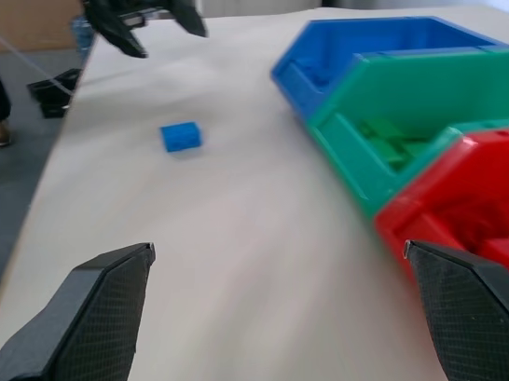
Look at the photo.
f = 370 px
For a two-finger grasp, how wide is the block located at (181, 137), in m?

0.021 meters

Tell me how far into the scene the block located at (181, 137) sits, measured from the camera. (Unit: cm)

30.4 centimeters

